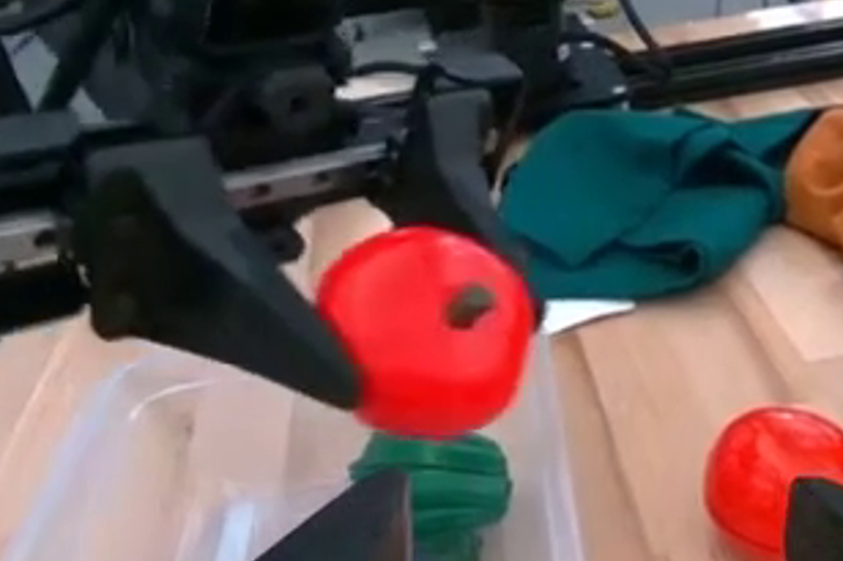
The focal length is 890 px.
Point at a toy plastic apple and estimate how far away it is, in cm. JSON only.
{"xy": [428, 329], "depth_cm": 21.5}
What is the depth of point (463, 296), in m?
0.22
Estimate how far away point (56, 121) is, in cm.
21.4
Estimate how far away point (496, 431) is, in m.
0.38
